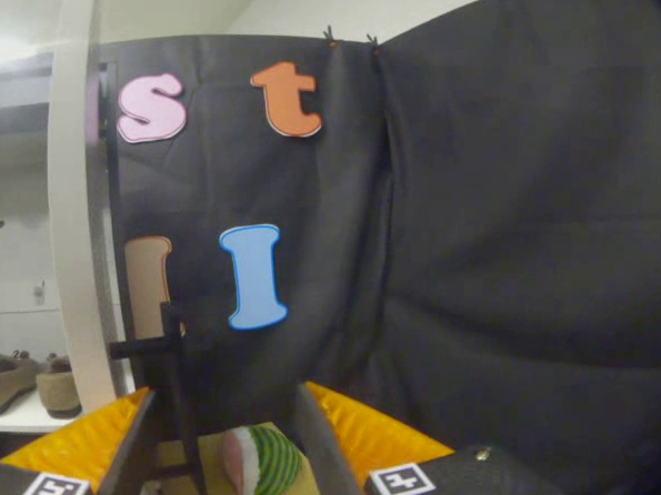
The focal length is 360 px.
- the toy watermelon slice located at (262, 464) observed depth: 22.7 inches
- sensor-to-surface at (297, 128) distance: 36.9 inches
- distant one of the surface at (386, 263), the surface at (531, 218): the surface at (386, 263)
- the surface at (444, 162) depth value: 33.5 inches
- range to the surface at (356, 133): 38.3 inches
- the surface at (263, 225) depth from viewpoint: 36.1 inches
